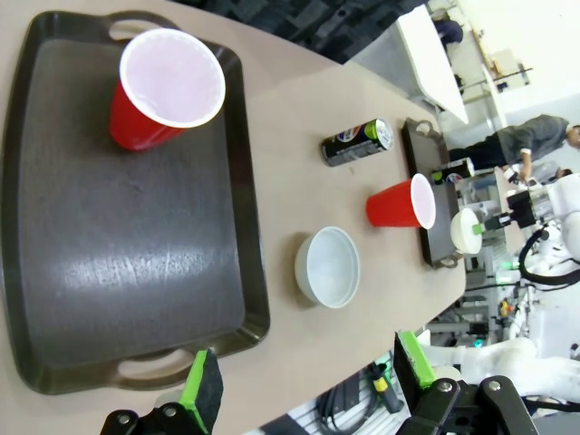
Q1. check: width of the dark can at (357, 142) < 74 mm?
a: No
b: Yes
A1. b

Q2. Determine whether the tray at (131, 254) or the dark can at (357, 142) is closer to the camera.
a: the tray
b: the dark can
A2. a

